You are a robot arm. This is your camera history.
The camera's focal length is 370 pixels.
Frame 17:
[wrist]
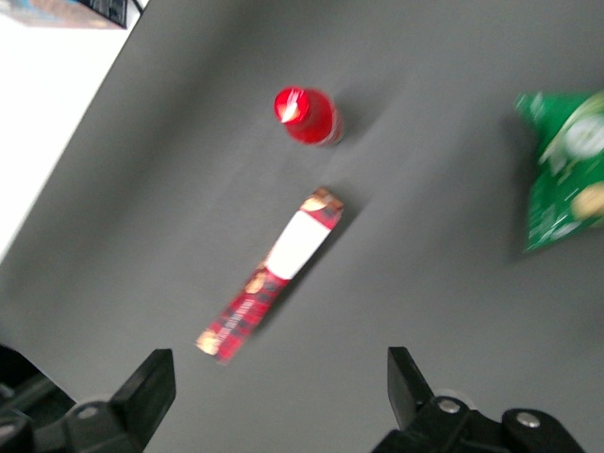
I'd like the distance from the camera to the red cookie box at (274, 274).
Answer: Maybe 43.8 cm.
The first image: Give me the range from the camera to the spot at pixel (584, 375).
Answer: Approximately 44.5 cm.
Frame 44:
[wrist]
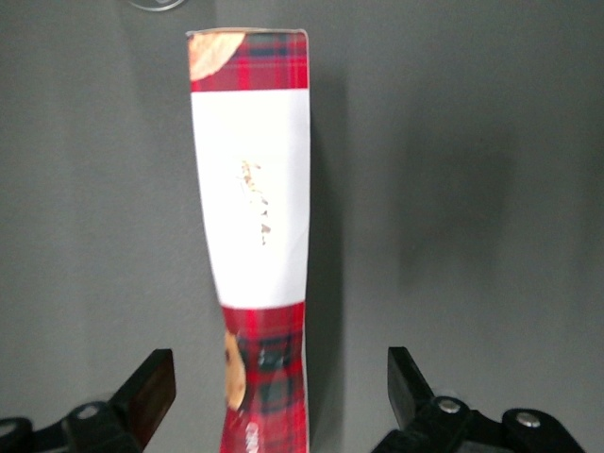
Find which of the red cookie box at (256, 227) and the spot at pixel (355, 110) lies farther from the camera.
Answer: The spot at pixel (355, 110) sits farther back.
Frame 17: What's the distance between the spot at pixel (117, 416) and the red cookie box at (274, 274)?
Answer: 33.2 cm or so.
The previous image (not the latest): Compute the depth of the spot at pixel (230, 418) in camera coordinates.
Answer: About 54.5 cm from the camera.
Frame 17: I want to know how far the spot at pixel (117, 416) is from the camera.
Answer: About 10.7 cm from the camera.
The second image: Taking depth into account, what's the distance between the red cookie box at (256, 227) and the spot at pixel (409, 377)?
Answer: It comes to 7.7 cm.
